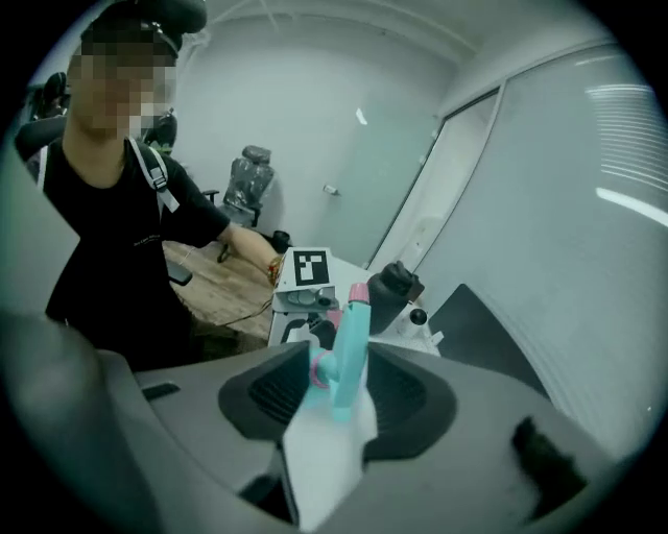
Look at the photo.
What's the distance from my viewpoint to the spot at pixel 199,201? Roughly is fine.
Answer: 1 foot
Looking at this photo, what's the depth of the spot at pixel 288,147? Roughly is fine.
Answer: 5 feet
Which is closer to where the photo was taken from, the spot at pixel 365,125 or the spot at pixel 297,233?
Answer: The spot at pixel 365,125
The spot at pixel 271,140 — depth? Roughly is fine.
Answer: 5 feet
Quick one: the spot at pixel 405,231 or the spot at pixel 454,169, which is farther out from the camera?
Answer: The spot at pixel 405,231
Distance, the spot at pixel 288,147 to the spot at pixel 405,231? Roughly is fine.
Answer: 6 feet
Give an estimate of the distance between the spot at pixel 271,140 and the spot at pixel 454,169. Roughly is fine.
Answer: 7 feet
